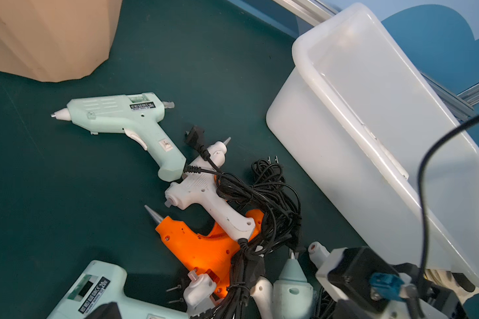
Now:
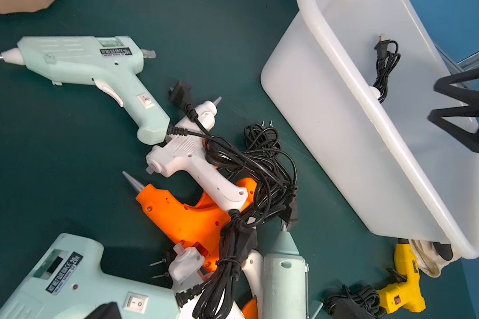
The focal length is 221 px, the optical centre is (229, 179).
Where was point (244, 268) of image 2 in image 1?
[254, 295]
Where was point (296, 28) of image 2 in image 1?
[293, 79]
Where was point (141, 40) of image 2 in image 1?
[163, 94]
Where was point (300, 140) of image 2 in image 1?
[304, 172]
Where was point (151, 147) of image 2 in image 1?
[169, 184]
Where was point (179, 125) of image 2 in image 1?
[194, 163]
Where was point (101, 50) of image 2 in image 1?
[131, 105]
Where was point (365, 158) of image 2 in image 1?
[366, 189]
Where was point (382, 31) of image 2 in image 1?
[376, 72]
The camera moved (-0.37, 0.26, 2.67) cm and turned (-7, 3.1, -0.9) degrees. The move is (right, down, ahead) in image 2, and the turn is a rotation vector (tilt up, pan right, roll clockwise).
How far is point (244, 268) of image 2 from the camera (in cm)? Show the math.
In image 1: (254, 295)
Lens distortion: small, but non-square pixels can throw off triangulation
Depth ≈ 23.2 cm
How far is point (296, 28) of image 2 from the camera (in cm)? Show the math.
In image 1: (293, 79)
Lens distortion: small, but non-square pixels can throw off triangulation
Depth ≈ 23.9 cm
